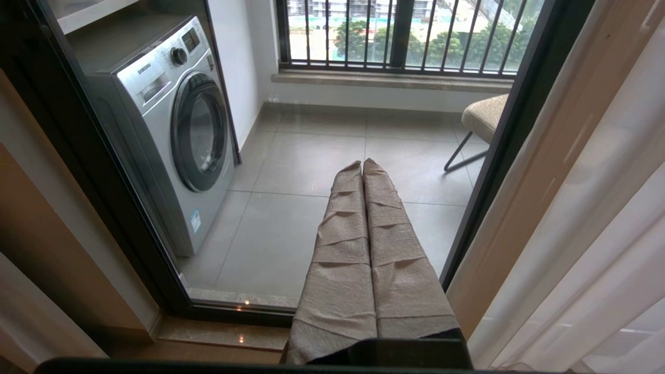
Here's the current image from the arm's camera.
[request] Compared to point x=25, y=99, how much farther from the lens is the silver washing machine near x=171, y=130 in meters? Roughly is fine. Tell me briefly.
[reply] 0.5 meters.
[request] Between the silver washing machine near x=171, y=130 and the raised door sill near x=234, y=333, how far is it in meters? Roughly is fine. Tell me briefly.
[reply] Looks like 0.7 meters.
[request] Guess how far the raised door sill near x=234, y=333 is from the lens. Measure in meters. Roughly is fine. Tell me briefly.
[reply] About 1.2 meters.
[request] From this vantage point, how far off is point x=55, y=120 in meters? Roughly is fine. Tell me briefly.
[reply] That's 0.7 meters.
[request] Point x=439, y=57 closer than 1.6 meters to the lens?
[reply] No.
[request] Please tell me the depth of point x=193, y=166 as seen from the camera. Measure in meters. Roughly is fine. Tell me briefly.
[reply] Depth: 1.2 meters.
[request] Checking: how far is point x=277, y=176 from my camera right now in meters? Roughly is fine. Tell me briefly.
[reply] Approximately 1.8 meters.
